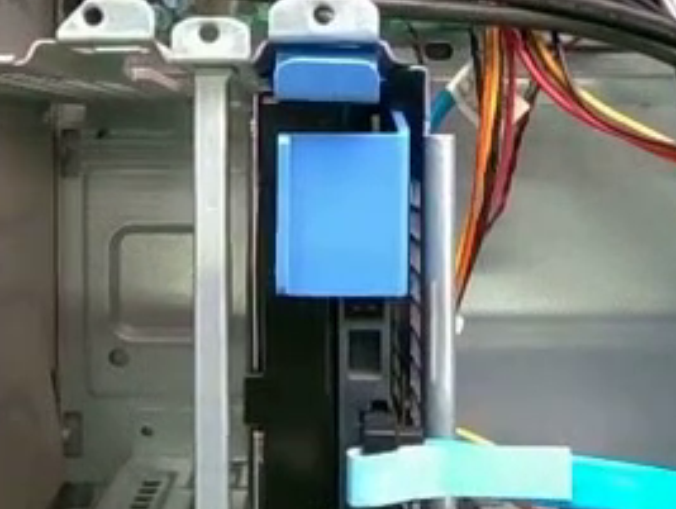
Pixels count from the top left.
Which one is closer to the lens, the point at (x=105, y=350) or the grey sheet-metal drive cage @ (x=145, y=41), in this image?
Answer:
The grey sheet-metal drive cage @ (x=145, y=41) is the nearer one.
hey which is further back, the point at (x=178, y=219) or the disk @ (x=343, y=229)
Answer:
The point at (x=178, y=219), by depth.
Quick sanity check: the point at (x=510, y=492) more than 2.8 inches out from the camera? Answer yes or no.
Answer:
Yes
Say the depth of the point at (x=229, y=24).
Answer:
Around 6.2 inches.
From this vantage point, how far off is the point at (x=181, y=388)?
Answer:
Looks like 12.6 inches.
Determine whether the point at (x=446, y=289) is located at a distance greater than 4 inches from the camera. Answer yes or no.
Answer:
Yes
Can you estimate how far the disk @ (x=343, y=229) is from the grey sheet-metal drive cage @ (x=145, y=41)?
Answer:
Somewhere around 1.7 inches.
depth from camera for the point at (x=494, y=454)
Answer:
Maybe 6.3 inches.
